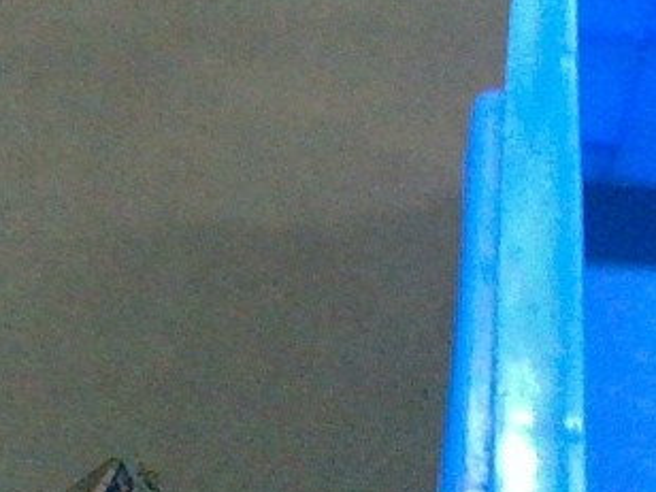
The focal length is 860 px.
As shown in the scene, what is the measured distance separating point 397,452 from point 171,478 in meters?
0.080

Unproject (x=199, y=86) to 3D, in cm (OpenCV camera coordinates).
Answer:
(-6.3, -7.9, 44.5)

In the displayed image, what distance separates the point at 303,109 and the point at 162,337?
14.1 cm

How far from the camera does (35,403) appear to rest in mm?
333

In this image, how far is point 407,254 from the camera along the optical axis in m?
0.364

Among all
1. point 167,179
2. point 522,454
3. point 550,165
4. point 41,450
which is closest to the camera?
point 522,454

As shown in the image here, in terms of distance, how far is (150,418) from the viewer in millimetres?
324

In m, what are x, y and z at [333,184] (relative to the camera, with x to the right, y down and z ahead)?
(0.003, -0.028, 0.394)

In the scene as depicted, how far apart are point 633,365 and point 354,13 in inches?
10.06

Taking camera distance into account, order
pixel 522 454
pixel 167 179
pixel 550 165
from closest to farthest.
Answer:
pixel 522 454 → pixel 550 165 → pixel 167 179

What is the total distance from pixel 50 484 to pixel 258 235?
0.428ft

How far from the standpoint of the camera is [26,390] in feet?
1.105

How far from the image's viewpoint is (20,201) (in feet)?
1.320

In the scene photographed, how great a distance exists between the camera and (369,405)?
12.52 inches

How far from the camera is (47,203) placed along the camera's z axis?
0.400 metres

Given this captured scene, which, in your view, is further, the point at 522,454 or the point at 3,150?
the point at 3,150

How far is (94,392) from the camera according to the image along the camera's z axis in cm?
33.3

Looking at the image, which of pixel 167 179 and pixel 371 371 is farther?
pixel 167 179

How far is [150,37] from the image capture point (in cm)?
47.5

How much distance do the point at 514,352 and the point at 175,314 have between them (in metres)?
0.232

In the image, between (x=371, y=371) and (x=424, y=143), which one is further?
(x=424, y=143)

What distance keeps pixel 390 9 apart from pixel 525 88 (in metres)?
0.310

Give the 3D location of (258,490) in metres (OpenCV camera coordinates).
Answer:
(-0.024, 0.086, 0.301)
